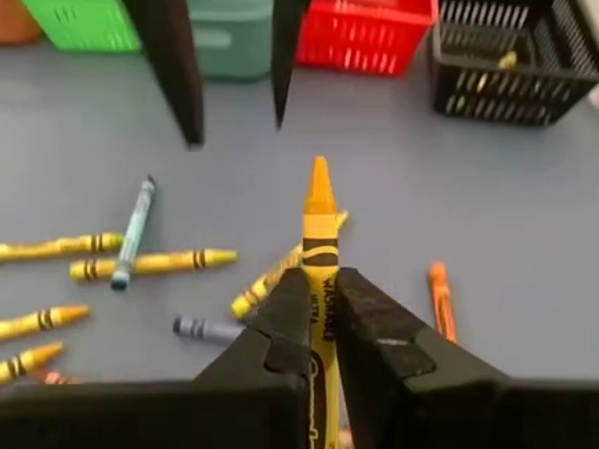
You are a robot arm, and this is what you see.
Which one's nearer, pixel (365, 422) or the yellow-orange crayon at pixel (318, 238)?
Answer:
pixel (365, 422)
Please compute the straight-line distance between the yellow-orange crayon at pixel (318, 238) and pixel (271, 138).
Answer:
approximately 22.6 centimetres
whether pixel (430, 254) is farther from the viewer than pixel (169, 138)
Answer:
no
Compare the depth of pixel (93, 58) and pixel (271, 138); which is closer to the camera?
Answer:
pixel (271, 138)
